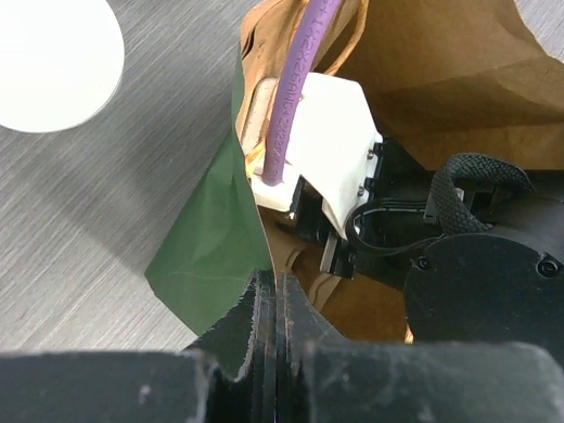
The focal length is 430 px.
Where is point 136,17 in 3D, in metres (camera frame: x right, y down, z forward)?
(-0.117, -0.155, 0.344)

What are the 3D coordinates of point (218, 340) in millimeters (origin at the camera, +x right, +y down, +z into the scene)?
(-13, 26, 84)

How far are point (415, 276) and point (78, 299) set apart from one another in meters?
0.291

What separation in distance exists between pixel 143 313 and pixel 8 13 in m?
0.235

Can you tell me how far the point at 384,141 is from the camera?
22.2 cm

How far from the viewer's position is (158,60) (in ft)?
1.154

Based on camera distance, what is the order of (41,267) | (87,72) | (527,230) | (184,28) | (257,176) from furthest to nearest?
(184,28) > (41,267) > (87,72) > (257,176) > (527,230)

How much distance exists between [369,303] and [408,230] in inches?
5.37

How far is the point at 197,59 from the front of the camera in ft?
1.195

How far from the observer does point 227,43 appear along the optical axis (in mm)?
373

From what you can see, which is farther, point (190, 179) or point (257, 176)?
point (190, 179)

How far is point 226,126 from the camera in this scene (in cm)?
37.6

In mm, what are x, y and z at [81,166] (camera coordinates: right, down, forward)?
(-157, -35, 334)

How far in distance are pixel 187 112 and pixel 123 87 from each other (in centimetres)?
5.3

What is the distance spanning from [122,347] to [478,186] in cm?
30.7

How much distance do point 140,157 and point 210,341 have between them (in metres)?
0.294

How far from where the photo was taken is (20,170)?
0.318 metres

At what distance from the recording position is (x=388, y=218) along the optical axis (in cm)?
20.9

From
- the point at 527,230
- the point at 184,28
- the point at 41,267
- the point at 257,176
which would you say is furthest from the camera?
the point at 184,28

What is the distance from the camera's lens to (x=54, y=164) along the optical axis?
1.072 feet

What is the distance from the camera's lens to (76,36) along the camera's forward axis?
0.226 metres

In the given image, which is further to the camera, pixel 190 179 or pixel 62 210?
pixel 190 179

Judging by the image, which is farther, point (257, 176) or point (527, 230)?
point (257, 176)
